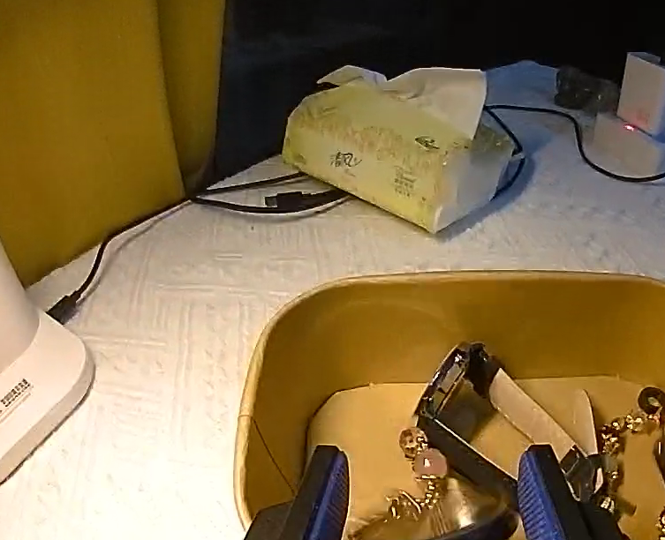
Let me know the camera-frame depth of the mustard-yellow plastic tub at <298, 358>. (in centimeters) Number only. 18.9
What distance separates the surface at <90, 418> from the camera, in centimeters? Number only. 22.1
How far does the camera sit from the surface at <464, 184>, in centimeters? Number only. 29.2
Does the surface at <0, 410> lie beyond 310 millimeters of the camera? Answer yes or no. No
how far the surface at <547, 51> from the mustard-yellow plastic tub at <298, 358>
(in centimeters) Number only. 87.3
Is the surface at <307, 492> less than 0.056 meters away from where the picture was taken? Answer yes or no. No
